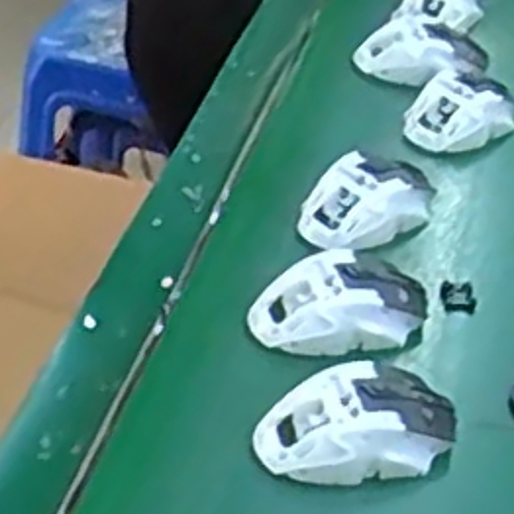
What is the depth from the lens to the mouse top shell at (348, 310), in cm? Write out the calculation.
Edges: (248, 309), (426, 309)
Real size parallel to the image plane ≈ 11.3 cm
Size in the image = 426 − 248 = 178 px
Focal length ≈ 1140 px
Distance from the camera = focal length × real size / size in the image = 1140 × 11.3 / 178 = 72.4 cm
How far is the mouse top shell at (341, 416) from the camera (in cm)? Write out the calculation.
Edges: (250, 441), (456, 416)
Real size parallel to the image plane ≈ 11.7 cm
Size in the image = √((456 − 250)² + (441 − 416)²) = 208 px
Distance from the camera = focal length × real size / size in the image = 1140 × 11.7 / 208 = 64.1 cm
